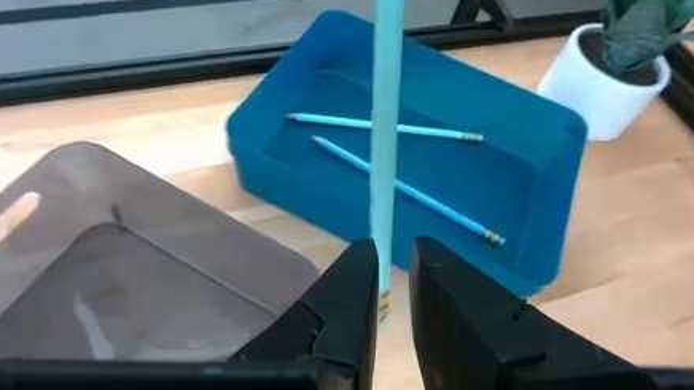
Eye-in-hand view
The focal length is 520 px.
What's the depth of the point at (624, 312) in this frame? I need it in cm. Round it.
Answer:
42 centimetres
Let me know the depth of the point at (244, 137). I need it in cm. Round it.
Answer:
40 centimetres
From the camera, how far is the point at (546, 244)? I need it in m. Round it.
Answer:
0.38 metres
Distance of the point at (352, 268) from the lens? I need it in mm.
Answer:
89 millimetres
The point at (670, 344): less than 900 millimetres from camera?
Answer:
Yes
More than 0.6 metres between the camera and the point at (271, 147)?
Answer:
No
